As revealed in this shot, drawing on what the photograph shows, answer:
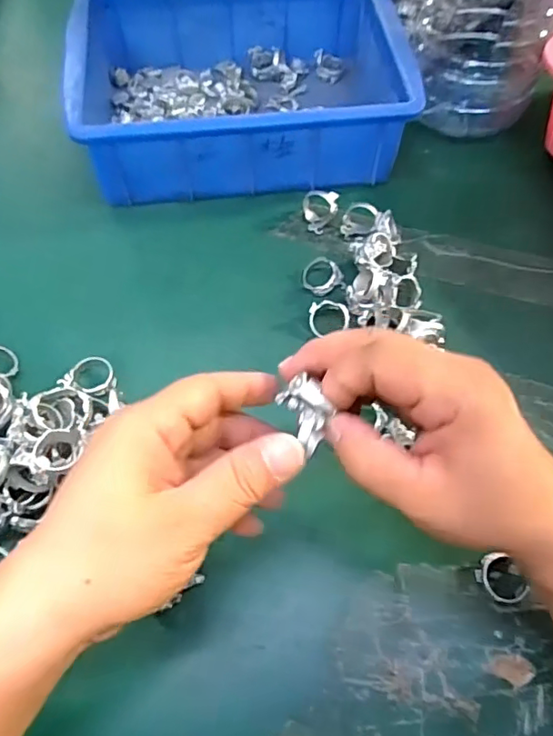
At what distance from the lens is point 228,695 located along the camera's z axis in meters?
0.262

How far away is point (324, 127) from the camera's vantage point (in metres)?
0.377

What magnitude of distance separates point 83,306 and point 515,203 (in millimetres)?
335

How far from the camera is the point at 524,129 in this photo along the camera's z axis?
1.473 ft

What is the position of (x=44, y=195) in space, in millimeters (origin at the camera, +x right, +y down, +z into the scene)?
(-183, -136, 425)

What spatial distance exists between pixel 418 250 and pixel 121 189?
8.77 inches

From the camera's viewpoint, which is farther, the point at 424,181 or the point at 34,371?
the point at 424,181

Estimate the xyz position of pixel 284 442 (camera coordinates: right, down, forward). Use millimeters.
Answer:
(3, 28, 199)

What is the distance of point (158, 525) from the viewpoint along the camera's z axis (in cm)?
18.4

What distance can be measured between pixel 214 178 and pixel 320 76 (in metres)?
0.162

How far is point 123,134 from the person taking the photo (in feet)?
1.177

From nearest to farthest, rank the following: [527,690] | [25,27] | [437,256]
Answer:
[527,690] → [437,256] → [25,27]

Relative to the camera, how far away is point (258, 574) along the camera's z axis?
0.933ft

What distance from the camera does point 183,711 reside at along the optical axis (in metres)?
0.261

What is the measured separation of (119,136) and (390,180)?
21.0cm

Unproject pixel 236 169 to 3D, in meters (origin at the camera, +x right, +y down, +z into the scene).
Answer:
(-0.029, -0.146, 0.396)

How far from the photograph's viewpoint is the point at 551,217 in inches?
16.11

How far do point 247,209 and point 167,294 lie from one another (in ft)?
0.310

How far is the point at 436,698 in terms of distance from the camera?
0.850 ft

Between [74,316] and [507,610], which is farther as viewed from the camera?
[74,316]

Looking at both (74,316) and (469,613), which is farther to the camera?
(74,316)

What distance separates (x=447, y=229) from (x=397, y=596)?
0.263 metres

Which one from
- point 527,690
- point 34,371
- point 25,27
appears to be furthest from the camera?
point 25,27
